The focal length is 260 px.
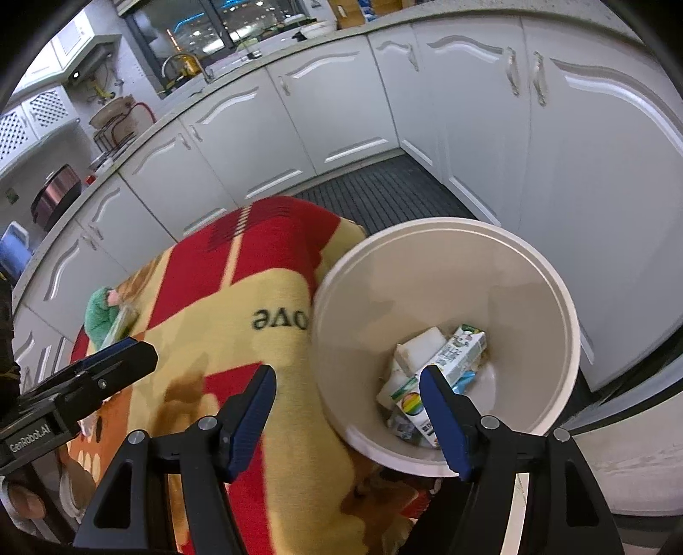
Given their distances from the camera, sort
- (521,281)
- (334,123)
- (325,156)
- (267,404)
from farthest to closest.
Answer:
(325,156)
(334,123)
(521,281)
(267,404)

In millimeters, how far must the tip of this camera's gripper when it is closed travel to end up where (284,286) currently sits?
102

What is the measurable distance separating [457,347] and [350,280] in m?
0.20

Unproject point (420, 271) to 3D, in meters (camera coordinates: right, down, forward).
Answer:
(0.099, -0.041, 0.329)

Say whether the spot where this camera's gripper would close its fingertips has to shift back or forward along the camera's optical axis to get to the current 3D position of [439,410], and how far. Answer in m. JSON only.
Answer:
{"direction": "back", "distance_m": 0.044}

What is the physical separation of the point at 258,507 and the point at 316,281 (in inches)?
8.99

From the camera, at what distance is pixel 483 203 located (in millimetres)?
694

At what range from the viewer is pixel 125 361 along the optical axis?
0.10 meters

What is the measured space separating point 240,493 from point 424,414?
27.7cm

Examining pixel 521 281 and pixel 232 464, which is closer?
pixel 232 464

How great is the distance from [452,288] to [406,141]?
1064 millimetres

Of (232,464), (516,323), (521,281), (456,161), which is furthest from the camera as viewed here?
(456,161)

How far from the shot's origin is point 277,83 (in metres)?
0.83

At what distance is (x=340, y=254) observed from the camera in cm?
36.2

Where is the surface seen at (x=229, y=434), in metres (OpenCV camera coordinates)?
(-0.035, 0.041, 0.069)

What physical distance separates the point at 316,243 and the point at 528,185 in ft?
1.64

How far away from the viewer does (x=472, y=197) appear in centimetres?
73.6

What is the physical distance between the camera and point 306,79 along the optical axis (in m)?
0.84

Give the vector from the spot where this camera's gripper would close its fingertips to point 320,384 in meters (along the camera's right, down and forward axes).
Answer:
(-0.019, 0.030, 0.079)

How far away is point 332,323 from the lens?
28.0 cm

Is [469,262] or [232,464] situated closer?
[232,464]

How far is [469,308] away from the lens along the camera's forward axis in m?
0.36

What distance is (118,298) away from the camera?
0.759 ft

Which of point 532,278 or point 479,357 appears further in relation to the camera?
point 479,357

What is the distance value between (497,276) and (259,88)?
1187 millimetres

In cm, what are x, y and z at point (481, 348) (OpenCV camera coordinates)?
(21.9, 7.2, 37.4)

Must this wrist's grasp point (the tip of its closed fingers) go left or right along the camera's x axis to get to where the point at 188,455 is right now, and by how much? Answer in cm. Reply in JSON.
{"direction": "left", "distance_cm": 4.5}
